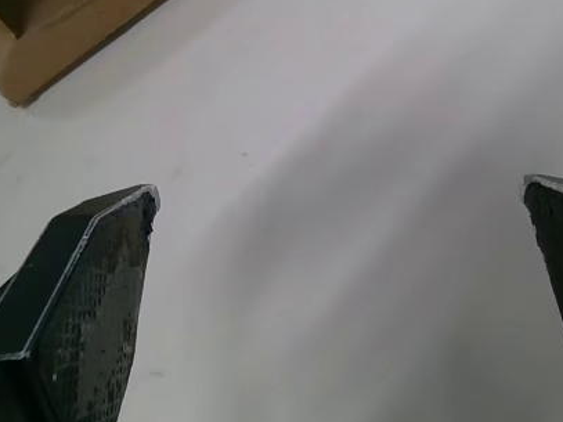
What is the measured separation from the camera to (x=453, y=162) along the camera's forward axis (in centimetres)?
14.4

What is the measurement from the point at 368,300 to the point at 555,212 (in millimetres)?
54

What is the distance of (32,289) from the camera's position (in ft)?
0.22

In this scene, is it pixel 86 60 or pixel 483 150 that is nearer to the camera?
pixel 483 150

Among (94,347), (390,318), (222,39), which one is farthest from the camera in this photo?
(222,39)

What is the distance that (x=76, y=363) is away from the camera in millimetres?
70

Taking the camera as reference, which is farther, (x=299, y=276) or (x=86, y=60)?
(x=86, y=60)

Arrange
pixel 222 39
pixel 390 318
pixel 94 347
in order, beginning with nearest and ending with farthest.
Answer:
1. pixel 94 347
2. pixel 390 318
3. pixel 222 39

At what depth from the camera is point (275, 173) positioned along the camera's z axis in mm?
157

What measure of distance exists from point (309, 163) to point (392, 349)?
56 millimetres

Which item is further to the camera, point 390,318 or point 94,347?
point 390,318

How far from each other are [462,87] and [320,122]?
0.140 feet

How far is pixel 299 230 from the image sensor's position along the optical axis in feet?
0.48

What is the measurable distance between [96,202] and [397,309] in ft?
0.25

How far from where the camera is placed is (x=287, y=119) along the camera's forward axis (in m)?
0.16

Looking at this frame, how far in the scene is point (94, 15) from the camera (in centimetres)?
18.8

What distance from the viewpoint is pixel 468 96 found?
15.1 centimetres

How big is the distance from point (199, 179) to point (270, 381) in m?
0.06

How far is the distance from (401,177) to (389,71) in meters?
0.04

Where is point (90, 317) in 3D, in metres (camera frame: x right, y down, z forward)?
(-0.025, 0.014, 0.074)

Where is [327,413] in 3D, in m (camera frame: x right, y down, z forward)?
(0.011, 0.046, 0.126)

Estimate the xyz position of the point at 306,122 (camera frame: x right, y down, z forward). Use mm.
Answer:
(8, -27, 162)

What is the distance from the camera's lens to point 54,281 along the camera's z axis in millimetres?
67
